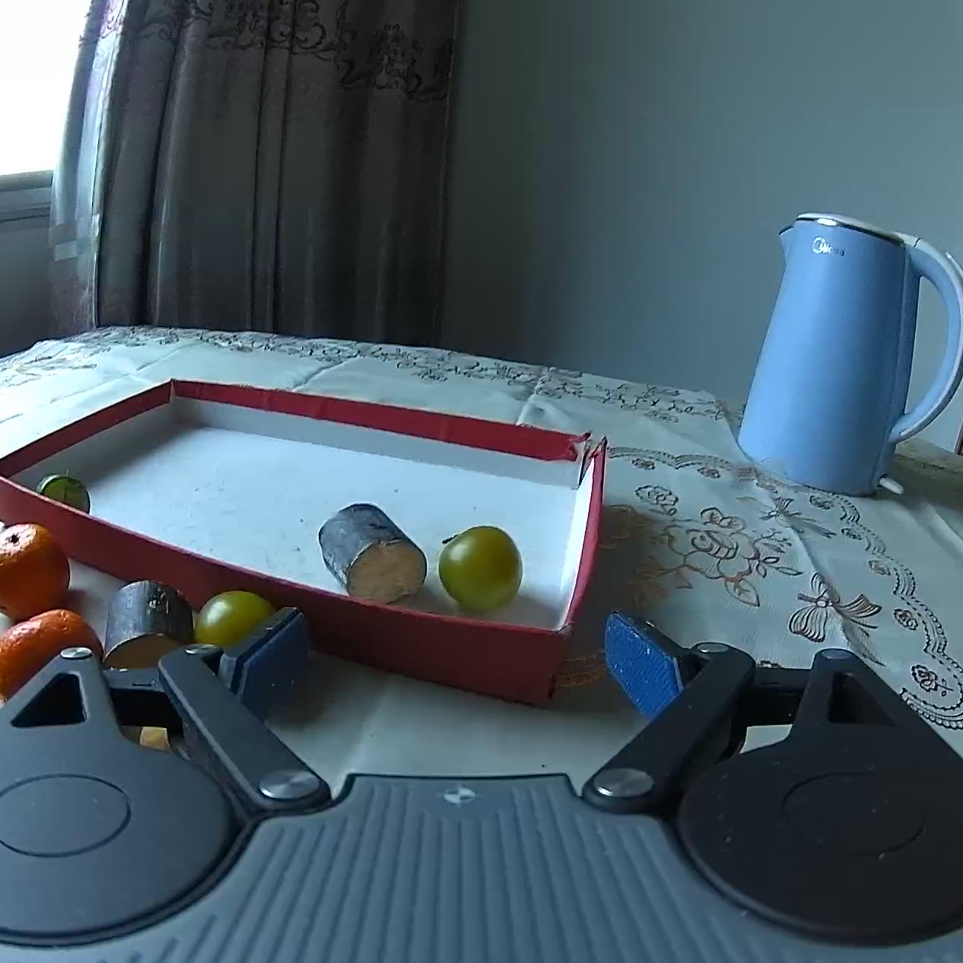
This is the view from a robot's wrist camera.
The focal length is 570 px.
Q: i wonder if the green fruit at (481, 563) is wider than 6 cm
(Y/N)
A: N
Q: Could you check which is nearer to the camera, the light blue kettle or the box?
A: The box
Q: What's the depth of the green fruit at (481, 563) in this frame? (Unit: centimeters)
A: ~22.8 cm
